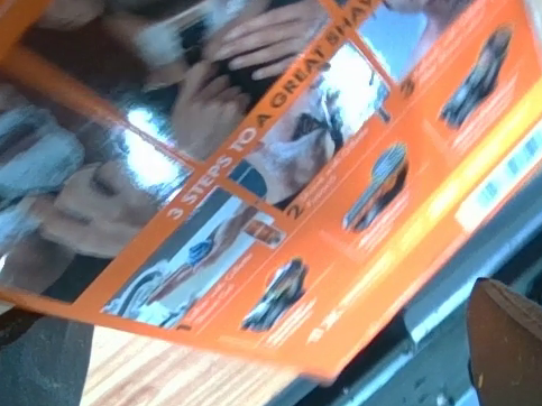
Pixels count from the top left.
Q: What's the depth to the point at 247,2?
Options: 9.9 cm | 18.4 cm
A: 9.9 cm
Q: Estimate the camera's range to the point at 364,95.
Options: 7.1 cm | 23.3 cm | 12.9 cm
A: 12.9 cm
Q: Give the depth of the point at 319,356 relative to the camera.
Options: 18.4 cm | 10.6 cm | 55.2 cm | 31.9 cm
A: 18.4 cm
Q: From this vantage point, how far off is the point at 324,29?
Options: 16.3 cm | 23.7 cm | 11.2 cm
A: 11.2 cm
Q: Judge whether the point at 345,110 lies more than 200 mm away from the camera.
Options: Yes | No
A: No
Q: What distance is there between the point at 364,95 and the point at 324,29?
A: 2.0 cm
